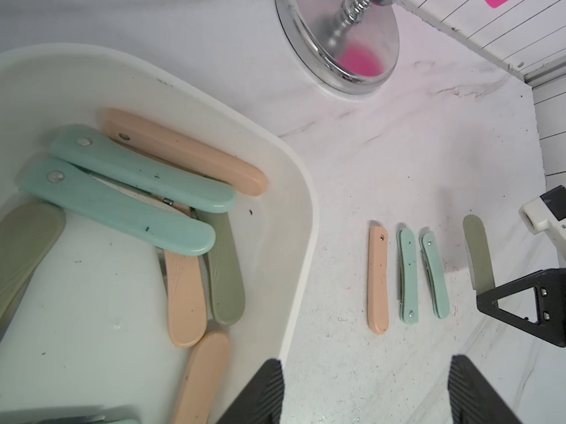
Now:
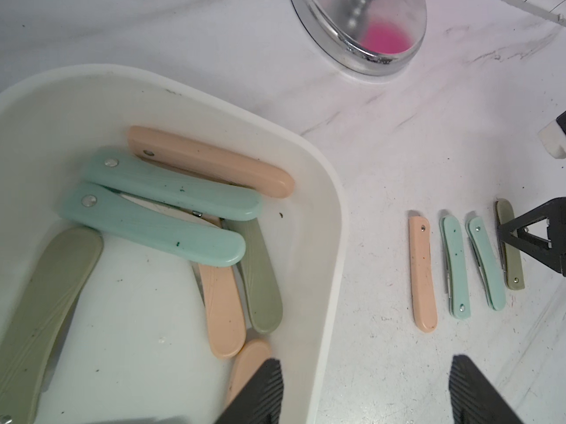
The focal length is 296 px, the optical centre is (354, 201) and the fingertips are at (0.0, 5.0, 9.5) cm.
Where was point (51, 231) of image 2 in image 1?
[8, 204]
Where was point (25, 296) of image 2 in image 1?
out of view
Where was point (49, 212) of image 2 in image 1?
[9, 184]
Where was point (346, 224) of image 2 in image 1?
[316, 227]
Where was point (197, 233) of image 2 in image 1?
[167, 221]
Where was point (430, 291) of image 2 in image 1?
[384, 296]
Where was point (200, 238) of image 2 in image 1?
[170, 225]
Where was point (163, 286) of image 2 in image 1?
[124, 271]
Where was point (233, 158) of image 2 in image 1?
[211, 152]
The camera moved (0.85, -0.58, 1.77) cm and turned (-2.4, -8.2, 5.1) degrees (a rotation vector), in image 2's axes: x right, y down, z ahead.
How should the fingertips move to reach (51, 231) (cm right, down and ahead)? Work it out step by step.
In image 1: (8, 204)
Lens distortion: small
Corrected for the turn = (8, 204) rotated by (2.4, 8.2, -5.1) degrees = (96, 217)
Parallax in x = 96 − 51 = 45 px
Pixels from centre = 96 − 354 = -258 px
Depth = (focal length × move right − pixels from centre × move ahead) / parallax = (296 × 0.85 − (-258) × 1.77) / 45 = (251.6 − (-456.66)) / 45 = 708.26 / 45 = 15.7 cm
Right of the camera ≈ -16.2 cm
Down from the camera ≈ 1.5 cm
From the fingertips = (right, down, depth) − fingertips = (-16.2, 1.5, 15.7) − (0.0, 5.0, 9.5) = (-16.2, -3.5, 6.2) cm
Between the fingers? no
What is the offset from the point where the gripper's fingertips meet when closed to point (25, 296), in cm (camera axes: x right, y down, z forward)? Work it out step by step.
In image 1: out of view, so can't triangulate
Estimated depth ≈ 14.6 cm
Right of the camera ≈ -16.3 cm
Down from the camera ≈ 4.4 cm
From the fingertips = (right, down, depth) − fingertips = (-16.3, 4.4, 14.6) − (0.0, 5.0, 9.5) = (-16.3, -0.6, 5.1) cm
Between the fingers? no
